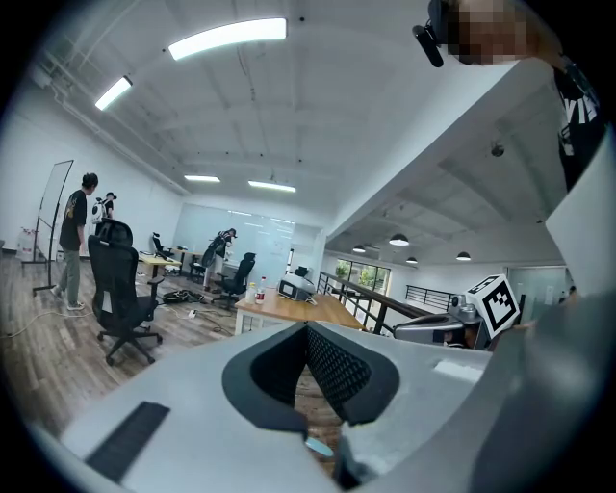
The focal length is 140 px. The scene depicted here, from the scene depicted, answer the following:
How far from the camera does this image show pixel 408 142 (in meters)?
1.020

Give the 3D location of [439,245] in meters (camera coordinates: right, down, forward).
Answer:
(6.221, -0.157, 5.407)

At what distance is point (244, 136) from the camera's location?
2.890 metres

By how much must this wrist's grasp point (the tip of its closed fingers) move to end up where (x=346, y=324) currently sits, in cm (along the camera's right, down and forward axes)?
(30.7, 54.7, 94.7)

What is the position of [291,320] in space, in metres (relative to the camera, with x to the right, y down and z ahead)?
(-0.114, 0.544, 1.032)

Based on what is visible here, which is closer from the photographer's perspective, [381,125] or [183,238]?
[381,125]

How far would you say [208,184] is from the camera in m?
4.614

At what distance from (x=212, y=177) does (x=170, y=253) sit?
3.077 m

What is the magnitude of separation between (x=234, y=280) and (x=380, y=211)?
4.568m

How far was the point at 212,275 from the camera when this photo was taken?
332.7cm

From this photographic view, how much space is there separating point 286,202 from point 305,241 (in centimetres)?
157.9

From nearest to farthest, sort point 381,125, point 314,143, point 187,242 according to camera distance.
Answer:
1. point 381,125
2. point 314,143
3. point 187,242

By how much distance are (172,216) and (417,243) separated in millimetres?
10342

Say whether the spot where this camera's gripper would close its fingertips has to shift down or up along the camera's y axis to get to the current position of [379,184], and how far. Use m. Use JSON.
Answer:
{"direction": "up", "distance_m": 0.828}

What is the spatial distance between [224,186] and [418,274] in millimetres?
9706

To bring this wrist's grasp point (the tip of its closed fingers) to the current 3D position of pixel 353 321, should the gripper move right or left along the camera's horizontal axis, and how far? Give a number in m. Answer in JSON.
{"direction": "right", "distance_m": 0.401}

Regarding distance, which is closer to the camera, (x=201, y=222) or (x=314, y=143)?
(x=314, y=143)

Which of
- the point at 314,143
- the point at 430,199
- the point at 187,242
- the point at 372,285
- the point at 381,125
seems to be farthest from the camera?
the point at 372,285

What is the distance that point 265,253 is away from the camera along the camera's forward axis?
4.510 metres

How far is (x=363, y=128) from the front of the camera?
224.6 cm

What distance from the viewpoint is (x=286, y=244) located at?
4608mm

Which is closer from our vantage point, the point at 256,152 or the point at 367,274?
the point at 256,152

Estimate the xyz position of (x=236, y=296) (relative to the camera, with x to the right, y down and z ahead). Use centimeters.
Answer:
(-166.4, 113.9, 318.7)

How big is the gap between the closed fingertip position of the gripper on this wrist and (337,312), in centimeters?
136.1

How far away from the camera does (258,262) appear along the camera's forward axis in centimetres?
445.2

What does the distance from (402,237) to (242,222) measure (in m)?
4.815

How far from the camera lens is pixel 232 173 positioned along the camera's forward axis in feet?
14.402
